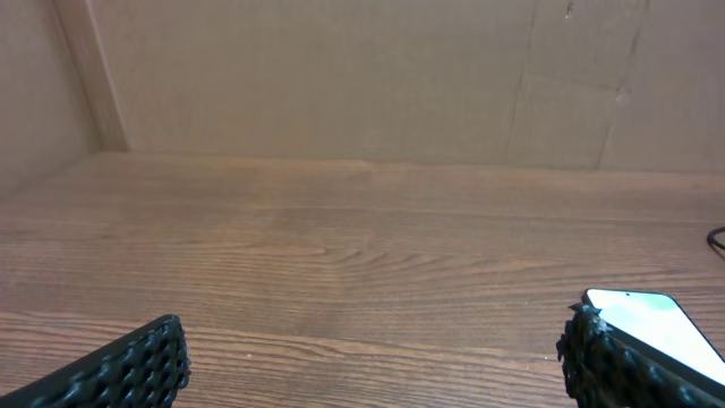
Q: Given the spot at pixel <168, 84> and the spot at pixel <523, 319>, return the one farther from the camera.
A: spot at pixel <168, 84>
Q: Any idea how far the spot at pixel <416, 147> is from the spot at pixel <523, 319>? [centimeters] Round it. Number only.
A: 35
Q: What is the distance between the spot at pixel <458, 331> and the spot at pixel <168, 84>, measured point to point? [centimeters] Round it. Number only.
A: 57
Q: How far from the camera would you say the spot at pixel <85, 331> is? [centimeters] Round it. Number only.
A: 31
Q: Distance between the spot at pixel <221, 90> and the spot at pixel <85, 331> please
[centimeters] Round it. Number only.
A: 40
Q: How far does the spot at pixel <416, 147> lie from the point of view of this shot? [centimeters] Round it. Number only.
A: 60
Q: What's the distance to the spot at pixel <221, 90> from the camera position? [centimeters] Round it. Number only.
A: 59
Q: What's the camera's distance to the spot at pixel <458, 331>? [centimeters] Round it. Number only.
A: 31
